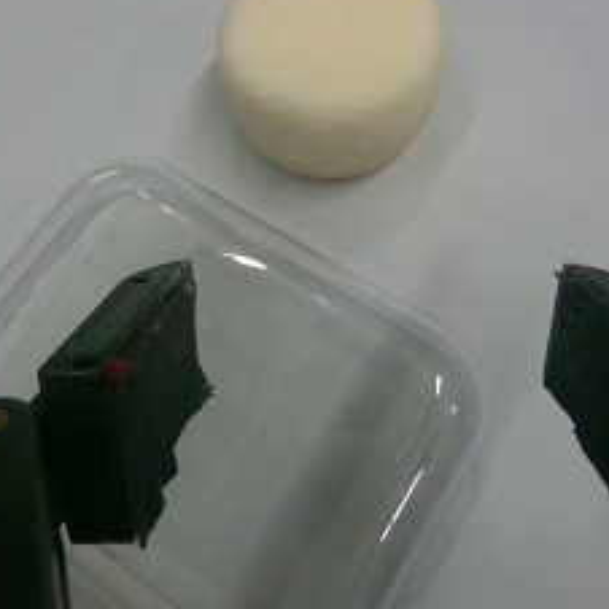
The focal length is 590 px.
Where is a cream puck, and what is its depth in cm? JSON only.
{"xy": [330, 66], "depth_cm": 15.5}
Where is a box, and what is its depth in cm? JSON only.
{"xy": [222, 408], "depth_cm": 16.4}
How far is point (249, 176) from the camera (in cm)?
18.7
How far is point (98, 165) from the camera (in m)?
0.192
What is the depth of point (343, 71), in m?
0.154
